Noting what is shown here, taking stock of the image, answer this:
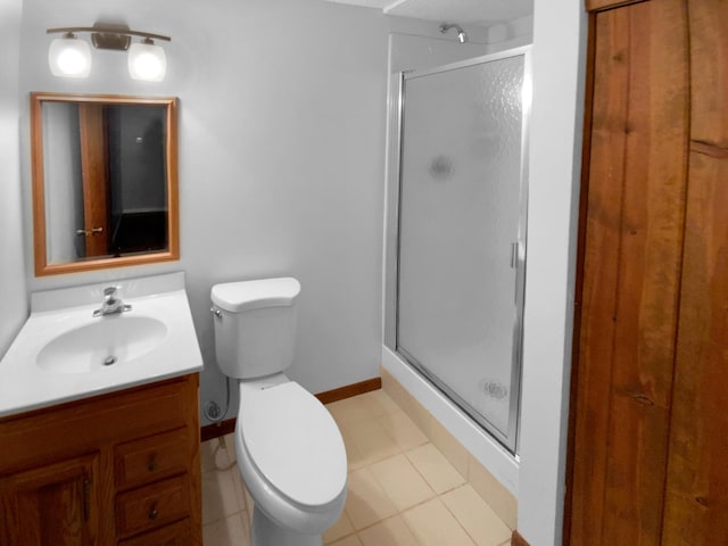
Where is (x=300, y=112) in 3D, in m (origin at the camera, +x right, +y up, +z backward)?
(-0.29, 0.73, -2.19)

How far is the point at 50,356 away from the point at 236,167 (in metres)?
1.02

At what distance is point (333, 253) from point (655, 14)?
162 centimetres

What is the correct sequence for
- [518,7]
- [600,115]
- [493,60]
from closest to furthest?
[600,115], [493,60], [518,7]

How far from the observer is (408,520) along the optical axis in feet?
6.05

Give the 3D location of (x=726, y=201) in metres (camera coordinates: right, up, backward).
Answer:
(0.78, 0.15, -1.04)

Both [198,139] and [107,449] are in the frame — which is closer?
[107,449]

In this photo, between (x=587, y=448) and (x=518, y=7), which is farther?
(x=518, y=7)

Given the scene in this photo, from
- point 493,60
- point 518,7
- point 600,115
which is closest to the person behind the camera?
point 600,115

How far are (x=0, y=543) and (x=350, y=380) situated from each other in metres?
1.65

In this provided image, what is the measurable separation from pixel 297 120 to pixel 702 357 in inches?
69.8

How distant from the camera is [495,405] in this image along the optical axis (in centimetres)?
204

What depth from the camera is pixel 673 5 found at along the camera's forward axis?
1.09 meters

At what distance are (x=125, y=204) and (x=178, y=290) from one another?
0.40 meters

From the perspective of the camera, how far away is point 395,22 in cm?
235

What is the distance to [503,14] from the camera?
2371mm

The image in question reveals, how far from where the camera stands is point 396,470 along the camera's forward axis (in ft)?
6.93

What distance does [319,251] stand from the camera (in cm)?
237

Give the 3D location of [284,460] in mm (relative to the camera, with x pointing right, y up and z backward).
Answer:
(-241, -570, -1462)

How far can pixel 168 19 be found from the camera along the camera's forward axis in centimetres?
187

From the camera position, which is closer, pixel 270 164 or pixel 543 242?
pixel 543 242

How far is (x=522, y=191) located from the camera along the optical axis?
68.4 inches

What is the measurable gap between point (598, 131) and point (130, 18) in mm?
1701
